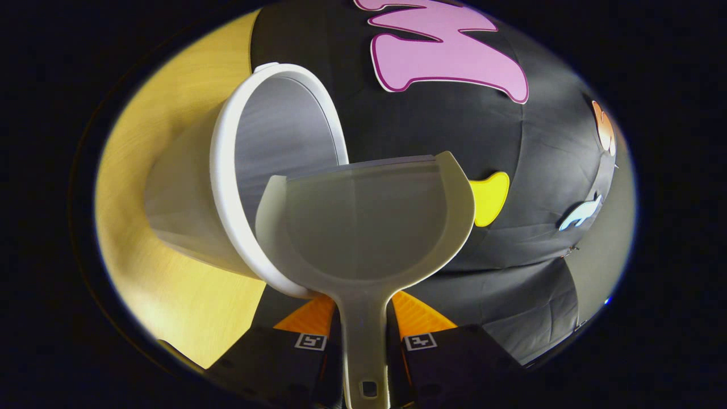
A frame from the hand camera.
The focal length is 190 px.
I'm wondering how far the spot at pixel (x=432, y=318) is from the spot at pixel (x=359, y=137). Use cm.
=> Around 29.0 cm.
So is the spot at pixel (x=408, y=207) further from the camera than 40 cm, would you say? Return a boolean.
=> False
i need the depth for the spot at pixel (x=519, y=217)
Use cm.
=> Around 35.5 cm.
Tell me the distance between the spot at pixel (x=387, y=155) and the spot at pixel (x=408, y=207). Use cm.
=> Around 16.2 cm.
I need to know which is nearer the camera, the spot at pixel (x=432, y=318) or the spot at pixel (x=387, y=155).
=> The spot at pixel (x=432, y=318).
